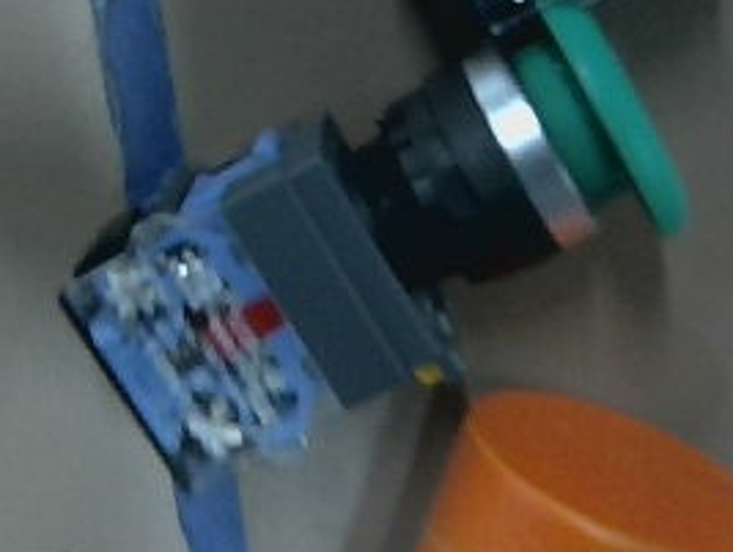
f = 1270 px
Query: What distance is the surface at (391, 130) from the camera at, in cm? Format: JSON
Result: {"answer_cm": 16.6}
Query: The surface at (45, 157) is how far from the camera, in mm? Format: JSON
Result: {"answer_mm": 189}
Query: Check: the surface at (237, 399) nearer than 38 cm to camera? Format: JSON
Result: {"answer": true}
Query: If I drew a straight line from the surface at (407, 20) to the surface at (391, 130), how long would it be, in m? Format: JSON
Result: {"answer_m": 0.026}
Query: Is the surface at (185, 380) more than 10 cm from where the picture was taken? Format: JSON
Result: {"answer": true}
